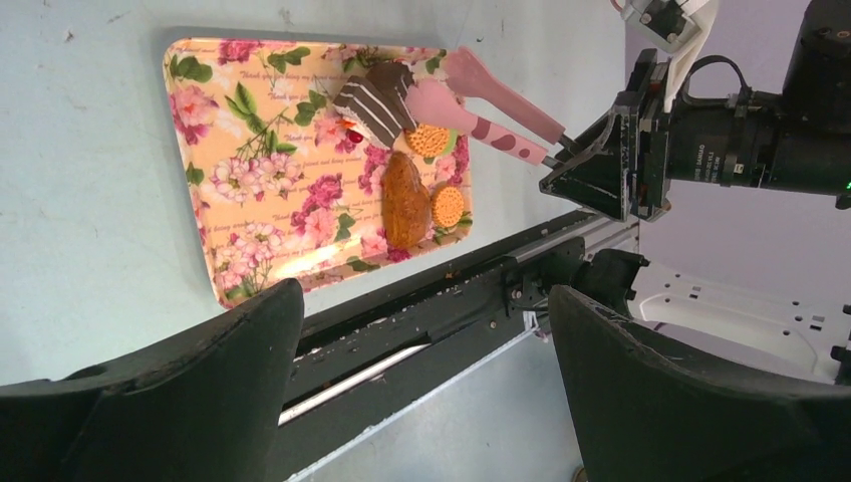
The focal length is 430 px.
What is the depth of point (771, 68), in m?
0.625
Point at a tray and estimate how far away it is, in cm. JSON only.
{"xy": [282, 180], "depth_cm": 37.6}
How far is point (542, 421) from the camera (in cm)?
72.1
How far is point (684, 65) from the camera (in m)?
0.259
